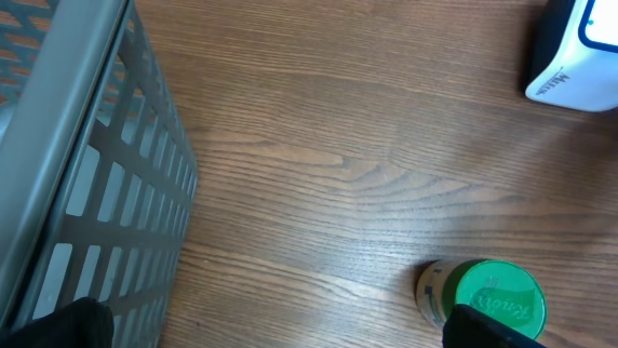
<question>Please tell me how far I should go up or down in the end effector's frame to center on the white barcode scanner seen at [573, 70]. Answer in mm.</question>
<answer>Up: 34 mm</answer>
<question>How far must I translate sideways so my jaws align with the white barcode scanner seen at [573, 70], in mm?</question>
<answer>Right: 277 mm</answer>
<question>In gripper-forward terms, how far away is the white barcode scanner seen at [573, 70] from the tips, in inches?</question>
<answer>10.6 in</answer>
